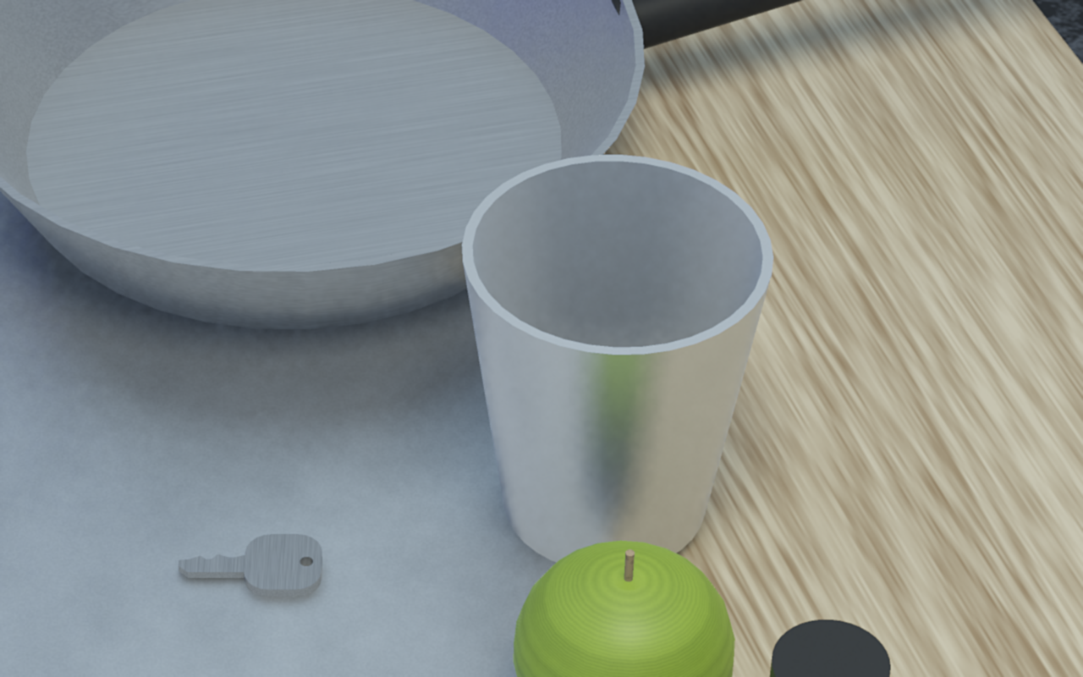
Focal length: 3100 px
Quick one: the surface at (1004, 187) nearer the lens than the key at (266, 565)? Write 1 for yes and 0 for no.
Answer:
0
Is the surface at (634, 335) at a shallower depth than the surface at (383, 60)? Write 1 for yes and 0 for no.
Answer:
1
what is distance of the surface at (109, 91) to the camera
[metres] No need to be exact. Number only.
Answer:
1.10
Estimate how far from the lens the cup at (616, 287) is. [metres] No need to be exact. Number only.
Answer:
0.95
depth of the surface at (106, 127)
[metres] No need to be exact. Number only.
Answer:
1.08
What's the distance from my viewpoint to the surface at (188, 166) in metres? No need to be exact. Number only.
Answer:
1.07
